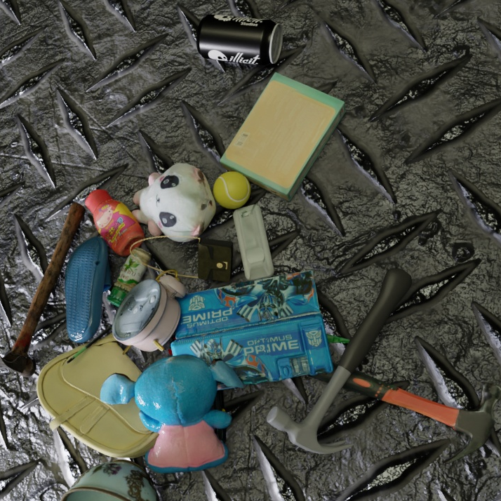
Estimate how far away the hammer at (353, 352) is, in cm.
96.0
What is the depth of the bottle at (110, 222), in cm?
118.4
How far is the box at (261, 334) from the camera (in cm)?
102.2
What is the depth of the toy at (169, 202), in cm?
114.3
